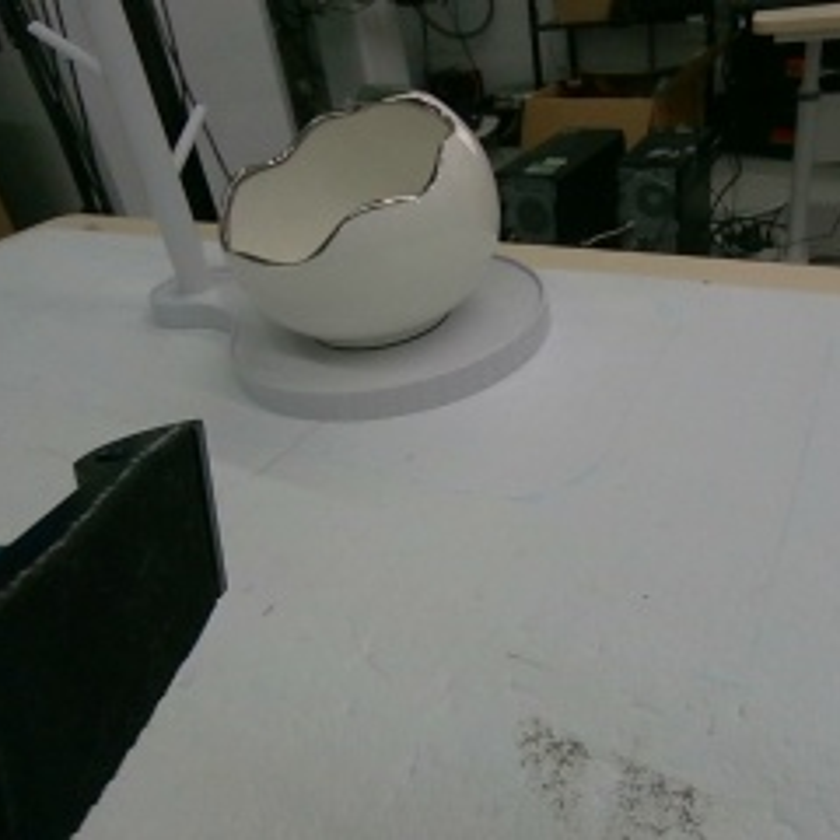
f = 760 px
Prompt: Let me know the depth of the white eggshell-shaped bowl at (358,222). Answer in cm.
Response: In camera coordinates, the white eggshell-shaped bowl at (358,222) has a depth of 30.7 cm.

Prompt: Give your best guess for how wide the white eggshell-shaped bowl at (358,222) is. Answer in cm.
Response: To fit around the white eggshell-shaped bowl at (358,222), the fingers should spread 12.0 cm.

